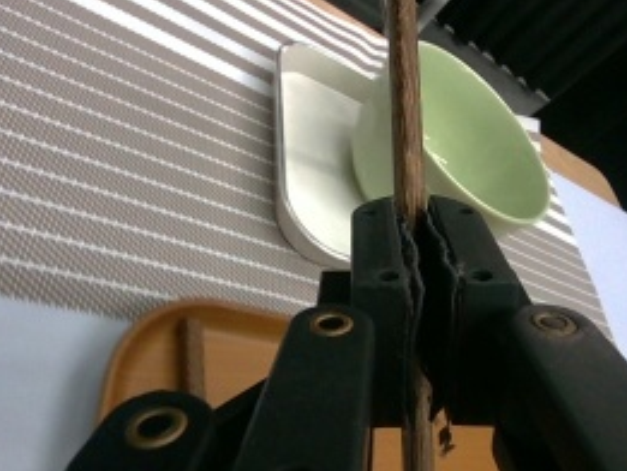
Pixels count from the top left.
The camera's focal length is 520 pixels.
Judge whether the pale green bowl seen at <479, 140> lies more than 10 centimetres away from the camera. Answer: yes
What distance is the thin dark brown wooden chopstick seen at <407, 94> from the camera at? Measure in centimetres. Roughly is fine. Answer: 10 centimetres
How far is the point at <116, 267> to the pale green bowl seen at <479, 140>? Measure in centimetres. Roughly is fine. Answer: 23 centimetres
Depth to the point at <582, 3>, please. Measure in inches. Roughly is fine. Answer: 85 inches
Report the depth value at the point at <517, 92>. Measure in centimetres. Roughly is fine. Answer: 240 centimetres
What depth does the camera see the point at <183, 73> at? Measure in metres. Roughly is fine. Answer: 0.27 metres
